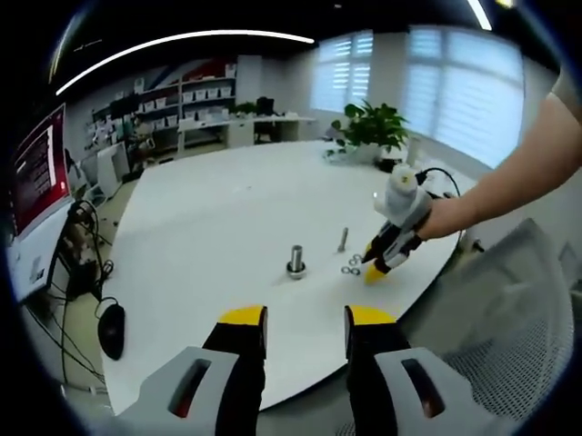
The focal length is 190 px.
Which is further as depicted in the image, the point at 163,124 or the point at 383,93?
the point at 163,124

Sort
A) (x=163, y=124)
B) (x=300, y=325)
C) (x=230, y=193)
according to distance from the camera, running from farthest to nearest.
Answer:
(x=163, y=124)
(x=230, y=193)
(x=300, y=325)

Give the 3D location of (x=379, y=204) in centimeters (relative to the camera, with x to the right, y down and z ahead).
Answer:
(10.7, -2.3, 25.7)

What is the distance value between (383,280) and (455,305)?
183 mm

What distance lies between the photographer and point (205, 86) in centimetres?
375.8

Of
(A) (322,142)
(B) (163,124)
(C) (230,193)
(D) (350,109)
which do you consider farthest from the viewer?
(B) (163,124)

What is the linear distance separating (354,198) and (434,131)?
2.252m

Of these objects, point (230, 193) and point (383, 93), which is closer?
point (230, 193)

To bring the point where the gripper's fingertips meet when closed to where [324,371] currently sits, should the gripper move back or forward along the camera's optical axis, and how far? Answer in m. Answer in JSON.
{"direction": "forward", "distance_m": 0.087}

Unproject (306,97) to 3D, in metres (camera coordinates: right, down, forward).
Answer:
(0.060, -2.919, 3.882)

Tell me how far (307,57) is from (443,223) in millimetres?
5091

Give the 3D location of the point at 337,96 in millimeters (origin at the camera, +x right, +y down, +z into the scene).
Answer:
(665, -2412, 3132)

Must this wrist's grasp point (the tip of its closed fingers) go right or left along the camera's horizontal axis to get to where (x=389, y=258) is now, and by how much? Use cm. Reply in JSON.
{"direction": "right", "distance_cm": 13.9}

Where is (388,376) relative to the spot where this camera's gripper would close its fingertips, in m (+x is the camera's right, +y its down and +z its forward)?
(0.031, 0.001, -0.080)

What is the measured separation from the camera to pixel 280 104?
489.5 cm

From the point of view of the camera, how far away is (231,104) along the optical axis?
4.361m

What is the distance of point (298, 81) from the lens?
155.14 inches

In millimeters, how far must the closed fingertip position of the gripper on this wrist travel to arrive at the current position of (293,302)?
206

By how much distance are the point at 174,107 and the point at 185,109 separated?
1.127 ft

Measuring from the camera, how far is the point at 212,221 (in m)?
0.479

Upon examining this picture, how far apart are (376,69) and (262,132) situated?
2.594 m

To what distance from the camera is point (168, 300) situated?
0.272 m

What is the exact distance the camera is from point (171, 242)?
0.392m

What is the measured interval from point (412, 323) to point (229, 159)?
1.011 meters

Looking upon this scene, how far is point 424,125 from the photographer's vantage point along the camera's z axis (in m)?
1.974

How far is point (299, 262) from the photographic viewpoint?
33.9cm
